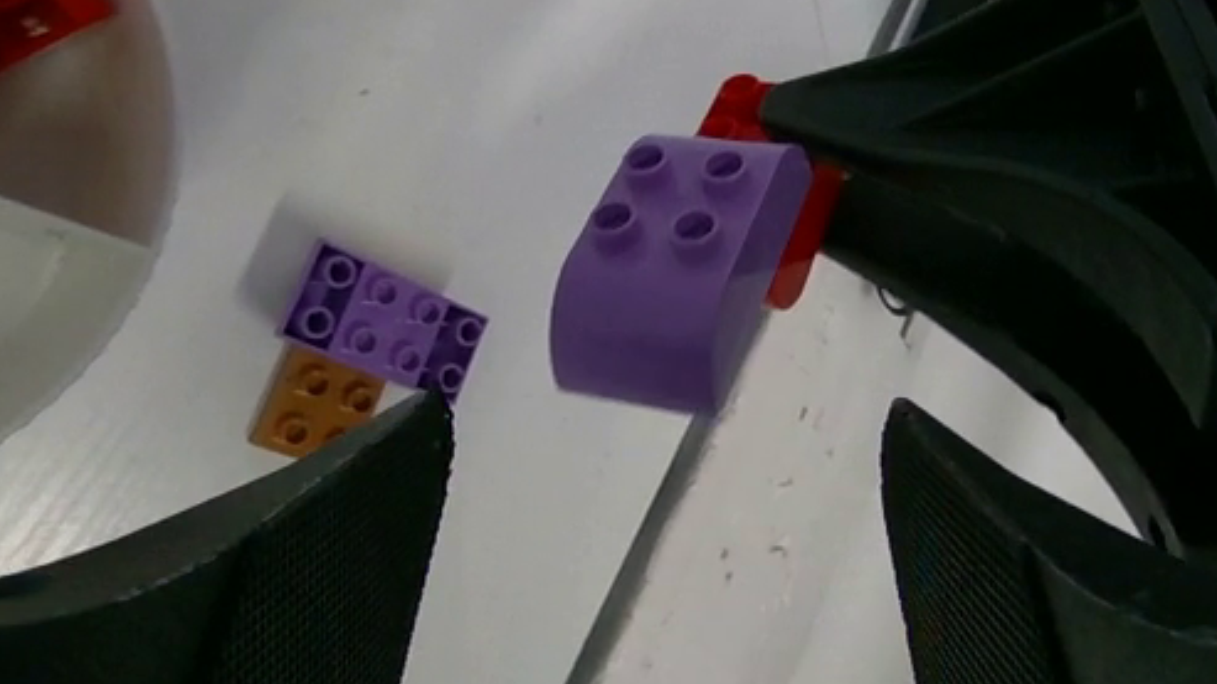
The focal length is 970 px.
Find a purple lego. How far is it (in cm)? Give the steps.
Location: (670, 265)
Edges: (623, 399), (717, 142)
Size in pixels = √((717 - 623)² + (399 - 142)²) = 274 px
Real size ≈ 5.1 cm
Depth = focal length × real size / size in pixels = 970 × 5.1 / 274 = 18.1 cm
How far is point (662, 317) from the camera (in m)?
0.166
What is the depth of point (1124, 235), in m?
0.140
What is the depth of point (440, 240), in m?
0.340
